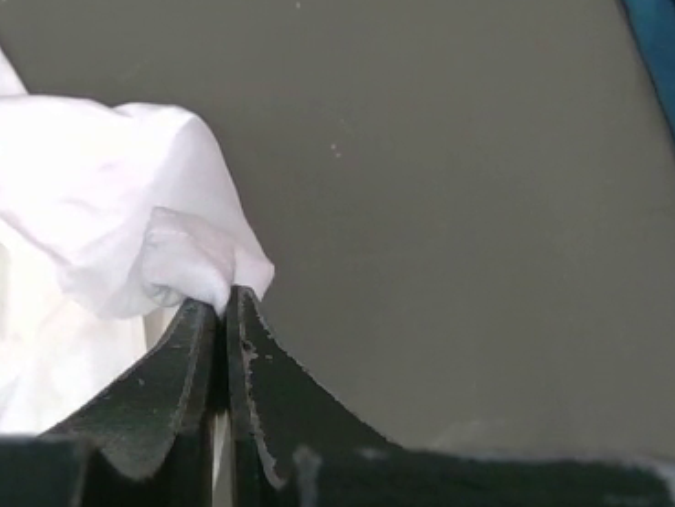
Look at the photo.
need distance the spot at [86, 70] to the spot at [183, 68]
Report lengths in cm.
5.2 cm

What's the distance to the spot at [183, 68] from the camera position? Report lengths in cm.
37.5 cm

Checking: how far is the spot at [522, 496] from my camera right now? Report lengths in cm.
3.4 cm

i need the depth for the spot at [247, 405]
Report lengths in cm.
8.8 cm

What is the depth value of the spot at [463, 304]? Report lengths in cm.
37.8 cm

How far does the spot at [407, 354] lie from the point of view of this shot? Report lengths in cm.
36.9 cm

How far away does the spot at [460, 238] sit from the point where this was shot? Report lengths in cm.
38.4 cm

I want to know how far the spot at [460, 238] is from the spot at [522, 496]. Report lengths in cm.
35.4 cm

